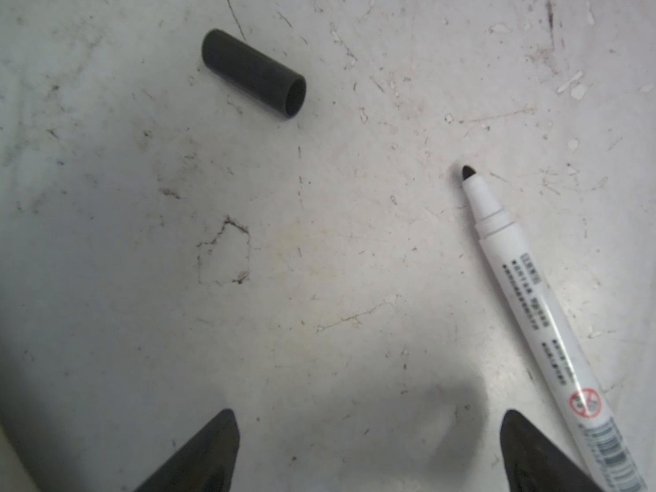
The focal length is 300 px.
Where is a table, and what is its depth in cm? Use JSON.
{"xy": [346, 282], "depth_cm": 10.8}
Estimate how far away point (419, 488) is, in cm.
10.7
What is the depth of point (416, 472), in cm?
10.7
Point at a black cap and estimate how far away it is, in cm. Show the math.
Location: (255, 75)
Endpoints: (242, 88), (264, 54)
Size in the image = sqrt((264 - 242)**2 + (88 - 54)**2) = 40 px
True size ~ 1.3 cm
Depth = focal length * true size / size in the image = 300 * 1.3 / 40 = 9.8 cm
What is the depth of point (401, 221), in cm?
10.8
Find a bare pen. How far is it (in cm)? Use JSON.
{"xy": [548, 319], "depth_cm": 10.1}
